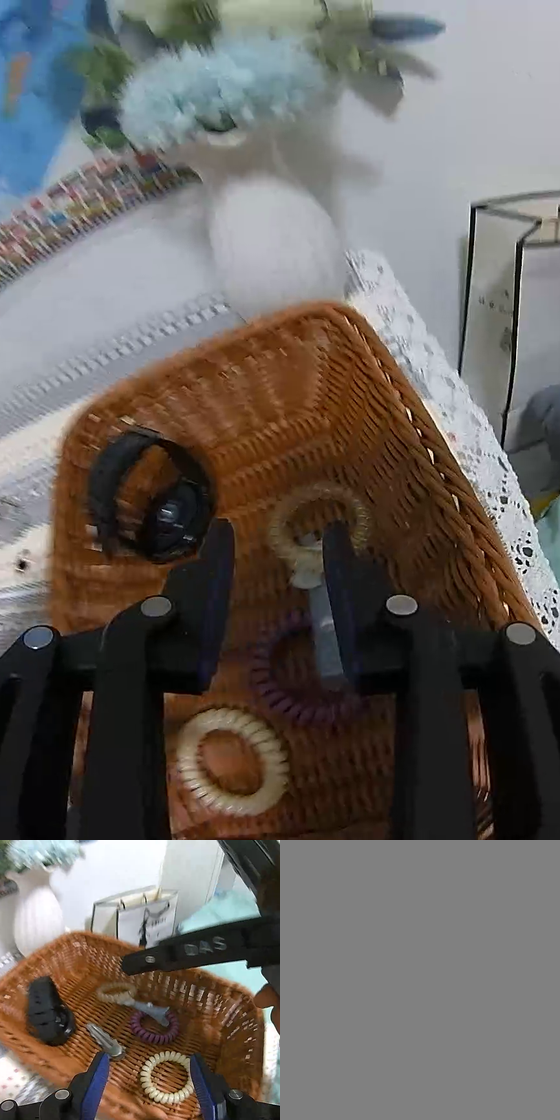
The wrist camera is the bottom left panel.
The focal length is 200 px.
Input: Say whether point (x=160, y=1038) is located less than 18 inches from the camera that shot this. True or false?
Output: True.
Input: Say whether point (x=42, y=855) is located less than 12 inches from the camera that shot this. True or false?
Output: True.
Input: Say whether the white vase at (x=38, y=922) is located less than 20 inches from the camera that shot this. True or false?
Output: True.
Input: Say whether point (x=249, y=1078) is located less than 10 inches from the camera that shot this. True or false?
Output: True.
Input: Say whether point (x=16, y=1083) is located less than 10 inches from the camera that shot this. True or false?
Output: True.
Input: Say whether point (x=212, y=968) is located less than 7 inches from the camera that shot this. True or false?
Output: False.
